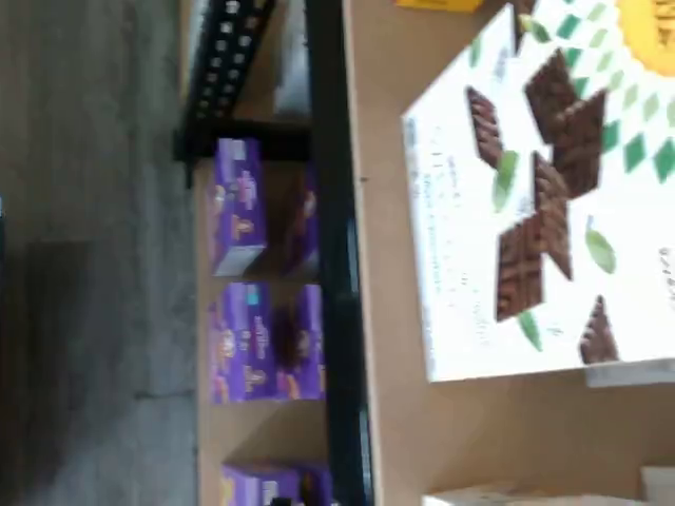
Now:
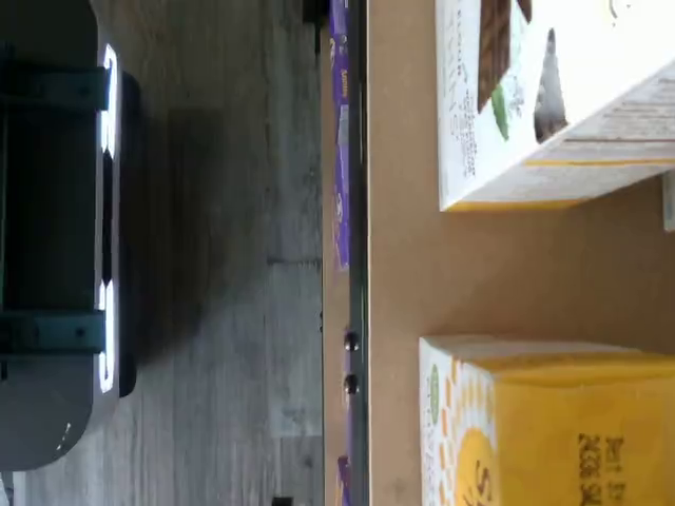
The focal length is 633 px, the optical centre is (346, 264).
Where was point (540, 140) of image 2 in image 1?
[587, 363]
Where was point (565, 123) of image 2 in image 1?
[616, 359]
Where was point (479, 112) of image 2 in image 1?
[497, 321]
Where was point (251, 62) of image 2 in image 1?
[120, 196]
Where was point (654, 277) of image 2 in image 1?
[586, 427]
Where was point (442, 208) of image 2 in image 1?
[431, 380]
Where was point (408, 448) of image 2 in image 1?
out of view
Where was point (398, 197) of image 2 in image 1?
[396, 372]
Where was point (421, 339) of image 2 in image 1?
[425, 497]
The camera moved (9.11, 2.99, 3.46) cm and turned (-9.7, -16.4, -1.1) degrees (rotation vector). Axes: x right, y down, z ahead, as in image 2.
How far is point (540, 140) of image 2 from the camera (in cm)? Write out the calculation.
Same point in image 1: (587, 363)
Lens distortion: small
With the camera's turn undone = (587, 363) rotated by (9.7, 16.4, 1.1) degrees = (820, 269)
Parallax in x = 820 - 540 = 280 px
Pixels from centre = 820 - 346 = 474 px
Depth = (focal length · move right - pixels from centre · move ahead) / parallax = (633 · 9.11 - 474 · 3.46) / 280 = (5766.63 - 1640.04) / 280 = 4126.59 / 280 = 14.7 cm
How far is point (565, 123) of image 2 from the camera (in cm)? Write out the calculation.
Same point in image 1: (616, 359)
Lens distortion: small
With the camera's turn undone = (616, 359) rotated by (9.7, 16.4, 1.1) degrees = (861, 266)
Parallax in x = 861 - 565 = 296 px
Pixels from centre = 861 - 346 = 515 px
Depth = (focal length · move right - pixels from centre · move ahead) / parallax = (633 · 9.11 - 515 · 3.46) / 296 = (5766.63 - 1781.9) / 296 = 3984.73 / 296 = 13.5 cm
